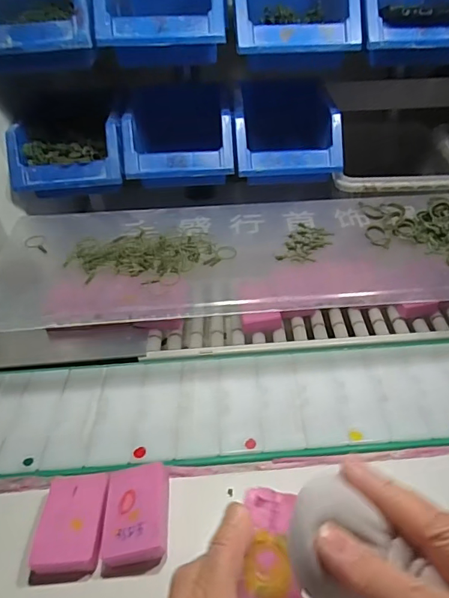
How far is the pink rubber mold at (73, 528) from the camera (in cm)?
35.3
